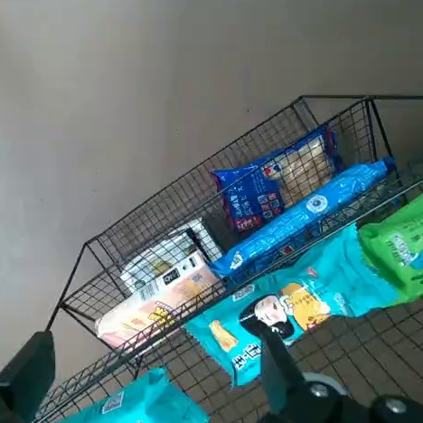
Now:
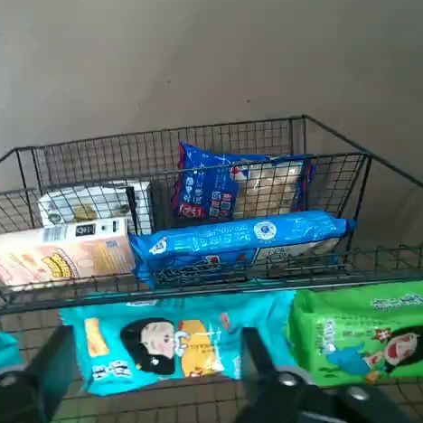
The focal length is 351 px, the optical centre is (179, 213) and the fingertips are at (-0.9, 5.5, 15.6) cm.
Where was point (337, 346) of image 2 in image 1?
[413, 252]
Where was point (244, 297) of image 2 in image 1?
[318, 249]
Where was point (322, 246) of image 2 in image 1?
[374, 193]
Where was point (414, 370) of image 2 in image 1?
out of view
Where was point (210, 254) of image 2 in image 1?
[281, 246]
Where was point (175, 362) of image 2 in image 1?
[291, 322]
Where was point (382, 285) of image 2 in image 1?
out of view
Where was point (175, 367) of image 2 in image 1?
[293, 326]
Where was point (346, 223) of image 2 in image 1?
[384, 162]
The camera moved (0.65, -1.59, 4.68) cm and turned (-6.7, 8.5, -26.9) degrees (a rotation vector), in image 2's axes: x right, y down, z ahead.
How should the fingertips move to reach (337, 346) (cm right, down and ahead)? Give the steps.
Match in image 1: (413, 252)
Lens distortion: small
Without the rotation = (413, 252) rotated by (6.7, -8.5, 26.9) degrees = (313, 291)
Parallax in y = 291 - 346 = -55 px
Pixels from centre = 291 - 213 = 78 px
Depth = (focal length * move down - pixels from centre * move ahead) / parallax = (351 * (-1.59) - 78 * 4.68) / (-55) = (-558.09 - 365.04) / (-55) = -923.13 / (-55) = 16.8 cm
Right of the camera = (x - centre x) * depth / focal length = (337 - 179) * 16.8 / 351 = 7.6 cm
Down from the camera = (y - centre y) * depth / focal length = (346 - 213) * 16.8 / 351 = 6.4 cm
From the fingertips = (right, down, depth) - fingertips = (7.6, 6.4, 16.8) - (-0.9, 5.5, 15.6) = (8.5, 0.9, 1.2) cm
Between the fingers? no
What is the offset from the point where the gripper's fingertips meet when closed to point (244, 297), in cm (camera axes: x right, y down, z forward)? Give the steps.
Match in image 1: (318, 249)
Lens distortion: small
Without the rotation = (318, 249) rotated by (6.7, -8.5, 26.9) degrees = (241, 253)
Parallax in y = 253 - 297 = -44 px
Pixels from centre = 253 - 213 = 40 px
Depth = (focal length * move down - pixels from centre * move ahead) / parallax = (351 * (-1.59) - 40 * 4.68) / (-44) = (-558.09 - 187.2) / (-44) = -745.29 / (-44) = 16.9 cm
Right of the camera = (x - centre x) * depth / focal length = (244 - 179) * 16.9 / 351 = 3.1 cm
Down from the camera = (y - centre y) * depth / focal length = (297 - 213) * 16.9 / 351 = 4.0 cm
From the fingertips = (right, down, depth) - fingertips = (3.1, 4.0, 16.9) - (-0.9, 5.5, 15.6) = (4.0, -1.5, 1.3) cm
Between the fingers? no
